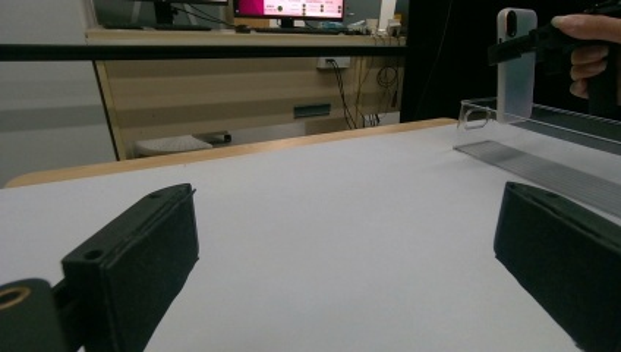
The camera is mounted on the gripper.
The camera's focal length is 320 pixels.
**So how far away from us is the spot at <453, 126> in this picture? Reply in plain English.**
Its depth is about 24.0 in.

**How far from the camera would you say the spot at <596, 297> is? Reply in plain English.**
Roughly 2.6 in from the viewpoint.

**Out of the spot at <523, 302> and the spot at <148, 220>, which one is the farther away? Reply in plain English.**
The spot at <523, 302> is further.

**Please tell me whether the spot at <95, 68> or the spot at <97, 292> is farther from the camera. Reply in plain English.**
That's the spot at <95, 68>.

